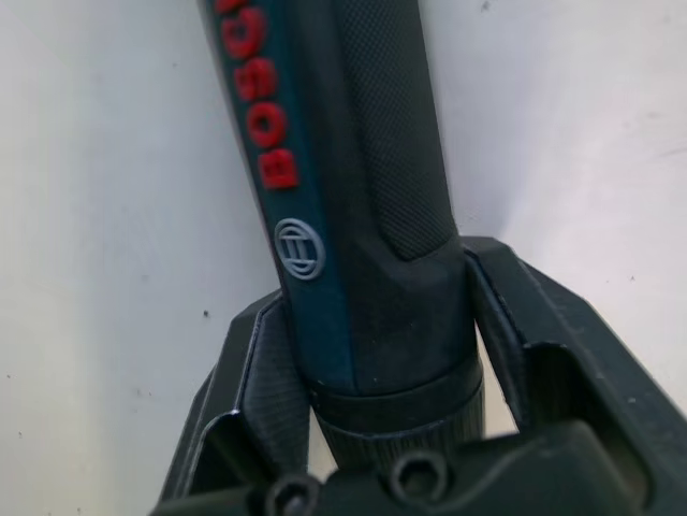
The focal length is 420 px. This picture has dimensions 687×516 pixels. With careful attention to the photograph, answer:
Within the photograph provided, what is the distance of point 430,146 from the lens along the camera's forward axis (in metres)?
0.07

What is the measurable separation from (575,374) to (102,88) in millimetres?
110

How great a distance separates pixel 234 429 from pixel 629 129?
9.5cm

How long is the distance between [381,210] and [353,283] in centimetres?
1.3

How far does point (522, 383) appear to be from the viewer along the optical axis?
0.06 meters

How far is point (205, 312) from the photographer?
0.380 ft

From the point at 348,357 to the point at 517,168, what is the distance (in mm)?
55

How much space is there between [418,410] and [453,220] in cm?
3.5

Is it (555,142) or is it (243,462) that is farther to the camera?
(555,142)

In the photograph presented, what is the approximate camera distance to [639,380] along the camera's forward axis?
0.185ft

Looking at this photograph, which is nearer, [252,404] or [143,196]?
[252,404]

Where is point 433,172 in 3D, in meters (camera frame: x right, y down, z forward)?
(0.015, -0.014, 0.070)

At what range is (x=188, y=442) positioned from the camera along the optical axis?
62 millimetres

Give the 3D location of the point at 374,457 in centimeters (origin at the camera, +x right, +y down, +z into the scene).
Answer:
(0.6, 3.8, 7.8)

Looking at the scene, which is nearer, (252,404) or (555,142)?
(252,404)

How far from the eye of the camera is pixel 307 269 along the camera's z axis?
72 mm

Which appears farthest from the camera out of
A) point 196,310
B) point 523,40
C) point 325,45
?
point 196,310

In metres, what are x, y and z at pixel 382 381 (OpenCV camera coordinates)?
(0.007, 0.023, 0.075)

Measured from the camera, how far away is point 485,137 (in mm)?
90

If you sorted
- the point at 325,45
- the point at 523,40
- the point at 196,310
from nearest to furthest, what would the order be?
the point at 325,45, the point at 523,40, the point at 196,310

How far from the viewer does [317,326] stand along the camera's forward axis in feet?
0.24

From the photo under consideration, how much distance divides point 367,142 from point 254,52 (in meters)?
0.02

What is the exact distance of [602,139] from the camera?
0.287ft
